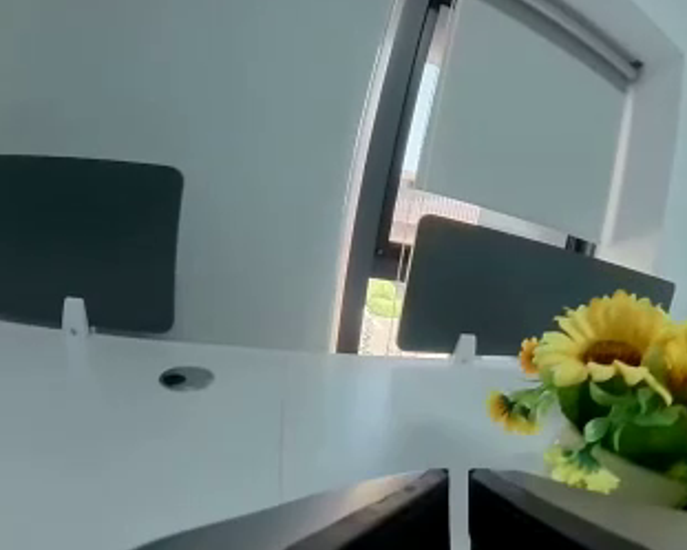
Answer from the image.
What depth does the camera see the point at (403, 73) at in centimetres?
Approx. 75.8 centimetres.
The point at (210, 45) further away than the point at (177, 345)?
Yes.
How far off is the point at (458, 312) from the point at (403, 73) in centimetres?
Approx. 60.2 centimetres.
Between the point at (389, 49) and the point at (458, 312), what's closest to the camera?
The point at (458, 312).
